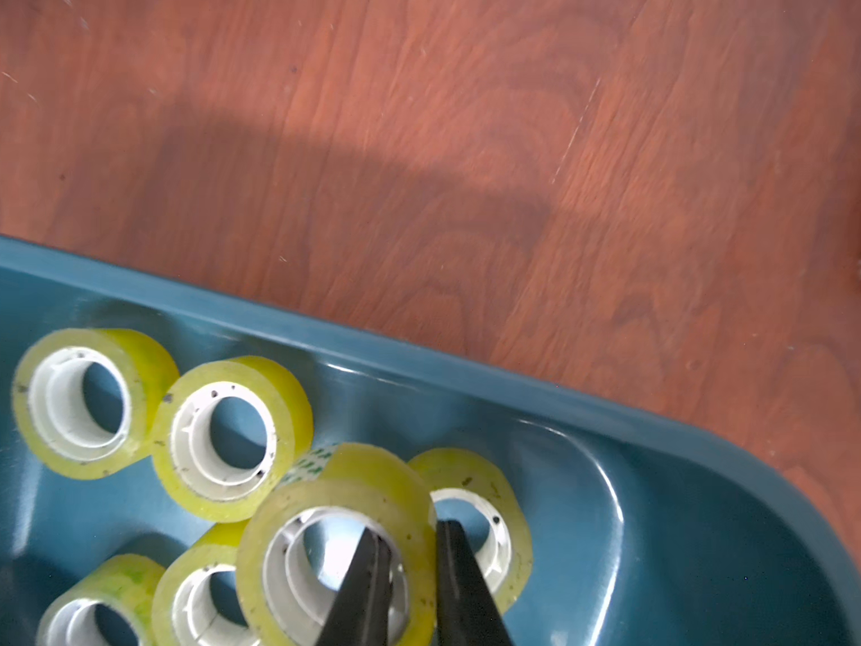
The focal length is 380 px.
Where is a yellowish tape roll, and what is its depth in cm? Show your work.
Pixel: (82, 451)
Opposite edges: (16, 371), (152, 423)
Span in the image = √((152 - 16)² + (423 - 371)²) = 146 px
True span ≈ 4.8 cm
Depth = focal length · true span / span in the image = 380 · 4.8 / 146 = 12.5 cm
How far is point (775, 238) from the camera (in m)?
0.13
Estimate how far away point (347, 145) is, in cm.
13.5
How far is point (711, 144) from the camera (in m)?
0.13
